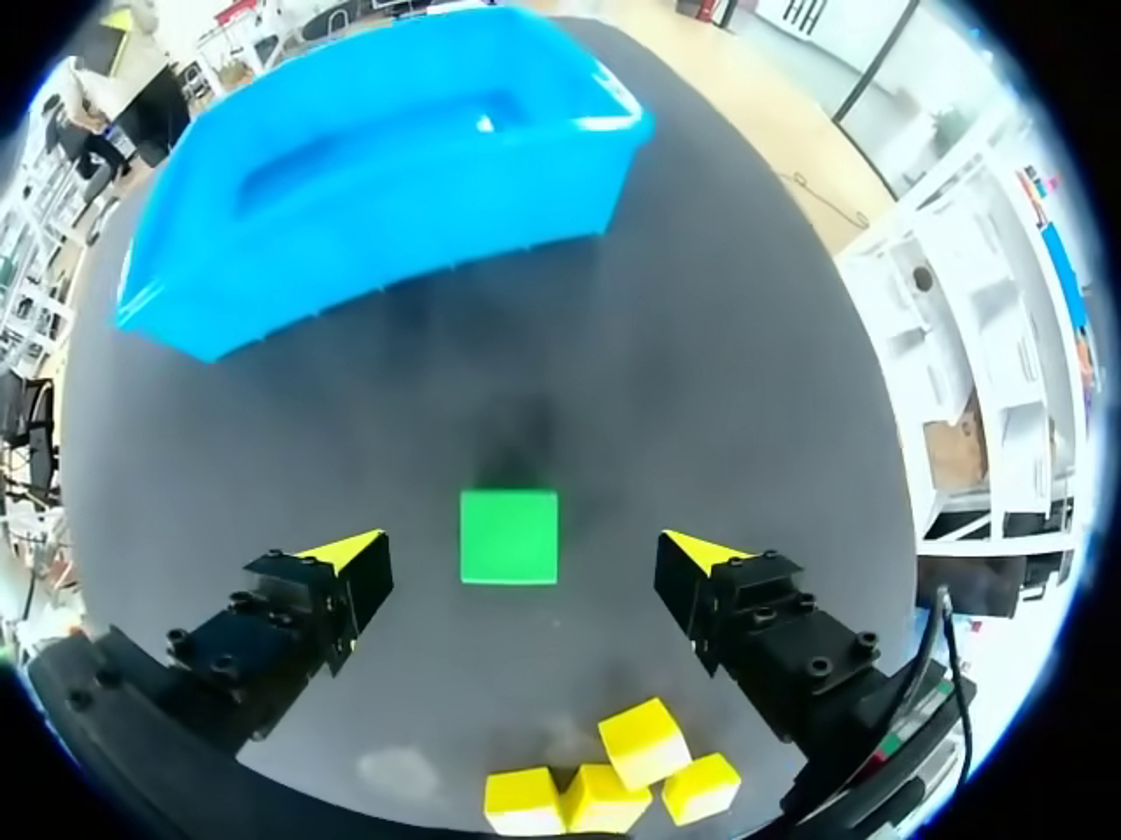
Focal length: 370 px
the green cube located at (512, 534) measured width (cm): 3.0
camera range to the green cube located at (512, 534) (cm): 10.7
